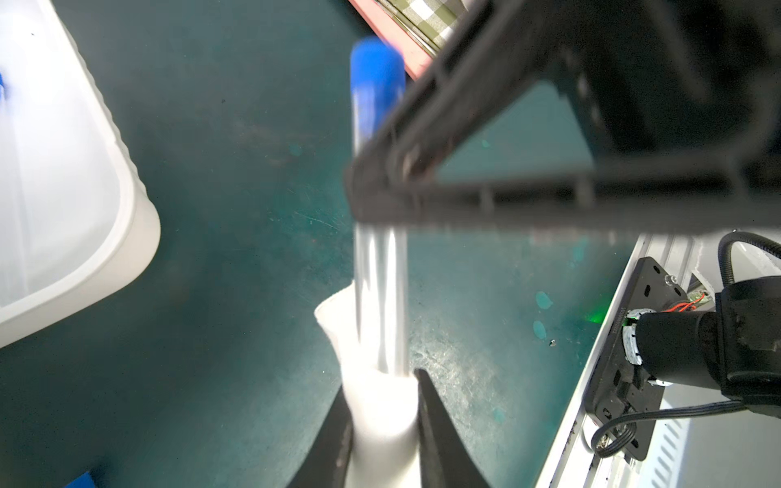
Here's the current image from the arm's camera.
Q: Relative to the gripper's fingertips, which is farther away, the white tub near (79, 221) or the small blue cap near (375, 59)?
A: white tub
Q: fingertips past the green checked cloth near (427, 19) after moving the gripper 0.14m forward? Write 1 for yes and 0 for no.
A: 0
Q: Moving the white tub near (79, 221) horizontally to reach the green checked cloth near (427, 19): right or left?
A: right
